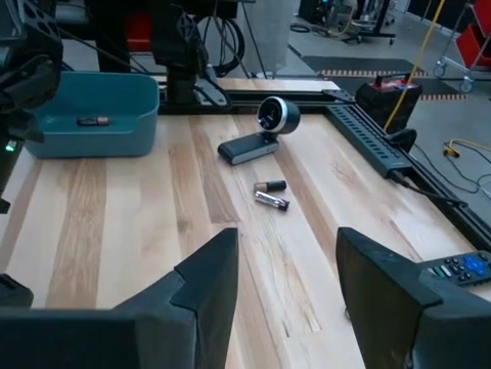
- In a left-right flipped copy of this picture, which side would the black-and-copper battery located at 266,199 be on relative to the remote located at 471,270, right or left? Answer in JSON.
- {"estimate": "right"}
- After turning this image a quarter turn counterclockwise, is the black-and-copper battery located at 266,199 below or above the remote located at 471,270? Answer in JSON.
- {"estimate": "below"}
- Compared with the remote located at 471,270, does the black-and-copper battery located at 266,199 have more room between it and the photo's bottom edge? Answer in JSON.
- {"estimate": "yes"}
